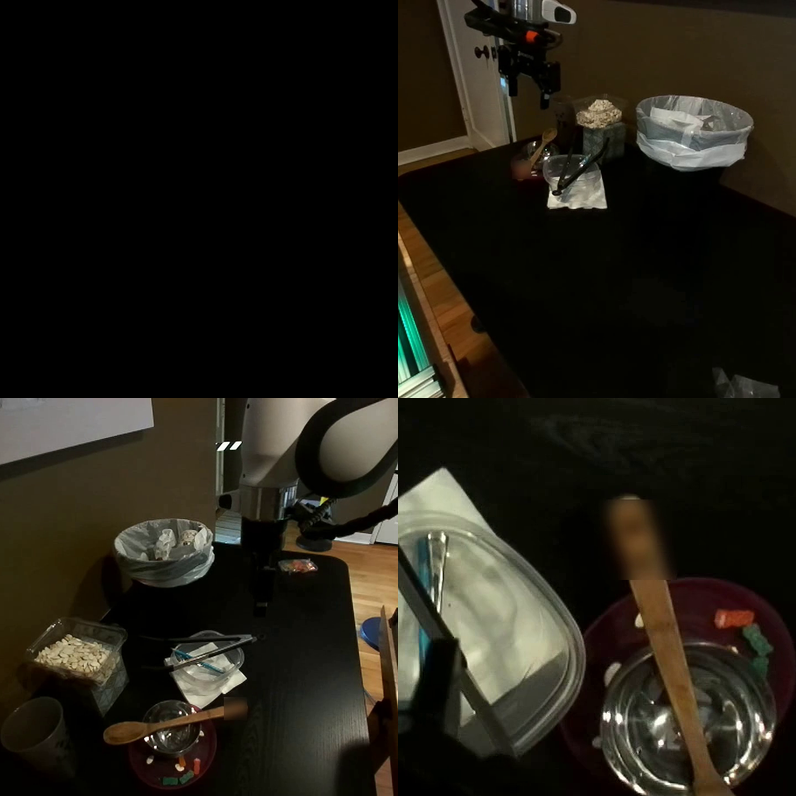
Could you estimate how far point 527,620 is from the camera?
18.09 inches

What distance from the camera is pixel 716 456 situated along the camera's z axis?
457 mm

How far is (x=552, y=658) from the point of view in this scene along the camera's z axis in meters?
0.466

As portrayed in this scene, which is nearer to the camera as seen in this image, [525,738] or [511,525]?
[525,738]

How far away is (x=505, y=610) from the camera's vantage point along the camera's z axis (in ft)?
1.487

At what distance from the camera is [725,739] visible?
0.473 meters

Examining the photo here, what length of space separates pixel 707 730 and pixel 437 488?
252mm

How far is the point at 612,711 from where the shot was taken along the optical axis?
465 mm

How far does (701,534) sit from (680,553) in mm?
20

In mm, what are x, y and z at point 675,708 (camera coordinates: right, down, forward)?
(51, 74, 438)

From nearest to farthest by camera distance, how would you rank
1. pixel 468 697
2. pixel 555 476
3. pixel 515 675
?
1. pixel 468 697
2. pixel 555 476
3. pixel 515 675

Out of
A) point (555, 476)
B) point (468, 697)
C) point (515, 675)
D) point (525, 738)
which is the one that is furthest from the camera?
point (515, 675)

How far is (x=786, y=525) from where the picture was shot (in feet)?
1.608

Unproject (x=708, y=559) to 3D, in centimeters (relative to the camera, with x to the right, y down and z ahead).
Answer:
(7.9, -2.7, 48.4)

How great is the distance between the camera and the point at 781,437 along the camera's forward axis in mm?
464

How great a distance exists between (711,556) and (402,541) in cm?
22.3

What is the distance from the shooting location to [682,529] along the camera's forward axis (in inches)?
18.50

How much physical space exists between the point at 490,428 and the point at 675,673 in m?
0.199

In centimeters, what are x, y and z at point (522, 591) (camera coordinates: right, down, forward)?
(-5.4, -0.4, 45.0)

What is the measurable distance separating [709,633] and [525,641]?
14.1cm

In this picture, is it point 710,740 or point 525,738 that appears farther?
point 710,740

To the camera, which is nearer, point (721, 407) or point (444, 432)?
point (444, 432)
